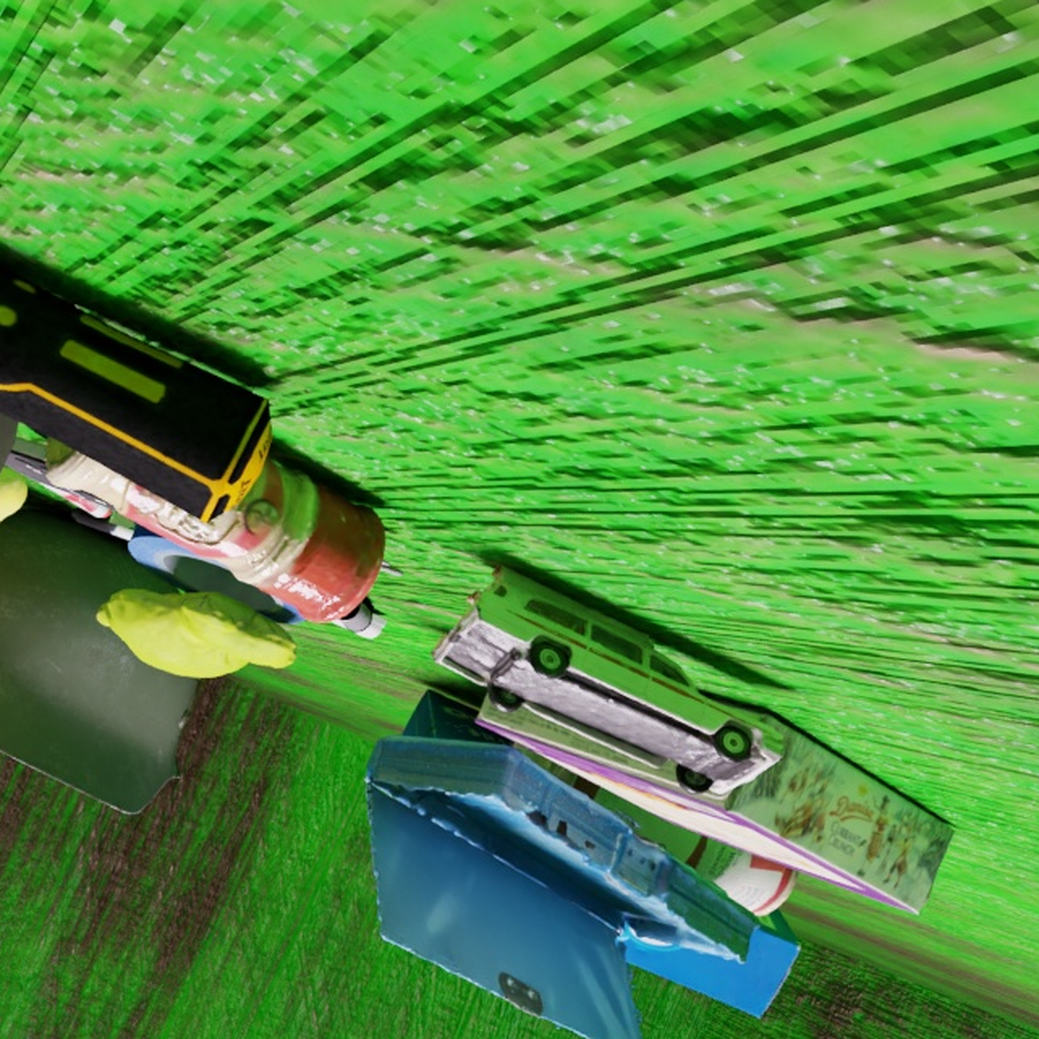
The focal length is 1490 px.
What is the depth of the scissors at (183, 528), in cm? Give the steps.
Edges: (9, 464), (319, 505)
True size parallel to the image plane ~ 11.4 cm
Apparent size = sqrt((319 - 9)**2 + (505 - 464)**2) = 313 px
Distance from the camera = focal length * true size / apparent size = 1490 * 11.4 / 313 = 54.3 cm
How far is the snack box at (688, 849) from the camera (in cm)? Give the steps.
Edges: (404, 733), (797, 944)
True size parallel to the image plane ~ 28.6 cm
Apparent size = sqrt((797 - 404)**2 + (944 - 733)**2) = 446 px
Distance from the camera = focal length * true size / apparent size = 1490 * 28.6 / 446 = 95.5 cm
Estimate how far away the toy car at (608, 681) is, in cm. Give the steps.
Edges: (463, 616), (773, 765)
True size parallel to the image plane ~ 11.3 cm
Apparent size = sqrt((773 - 463)**2 + (765 - 616)**2) = 344 px
Distance from the camera = focal length * true size / apparent size = 1490 * 11.3 / 344 = 48.9 cm
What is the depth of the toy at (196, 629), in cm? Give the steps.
Edges: (104, 626), (288, 634)
True size parallel to the image plane ~ 9.0 cm
Apparent size = sqrt((288 - 104)**2 + (634 - 626)**2) = 184 px
Distance from the camera = focal length * true size / apparent size = 1490 * 9.0 / 184 = 72.9 cm
